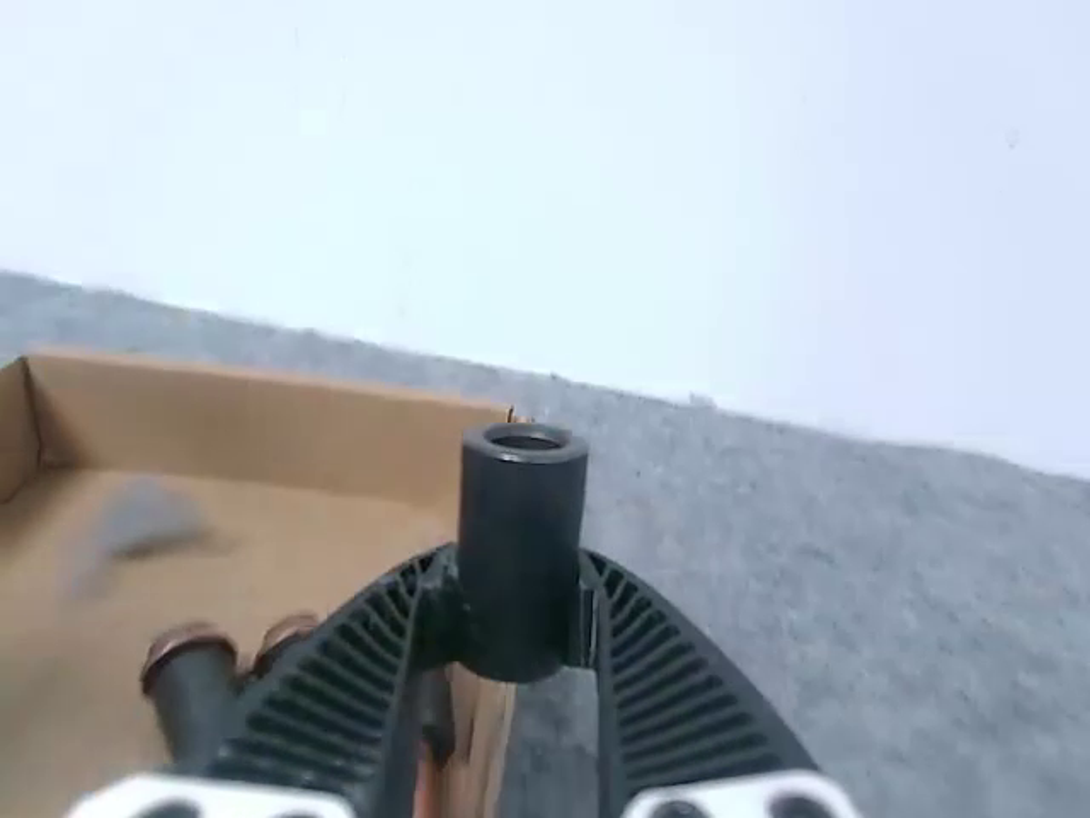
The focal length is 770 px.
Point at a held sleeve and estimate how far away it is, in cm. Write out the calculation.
Pixel: (520, 529)
Edge pixels: (457, 550), (577, 554)
Size in the image = √((577 - 457)² + (554 - 550)²) = 120 px
True size ≈ 1.8 cm
Depth = focal length · true size / size in the image = 770 · 1.8 / 120 = 11.6 cm
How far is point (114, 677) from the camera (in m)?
0.191
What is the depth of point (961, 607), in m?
0.252
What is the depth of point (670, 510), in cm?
28.3
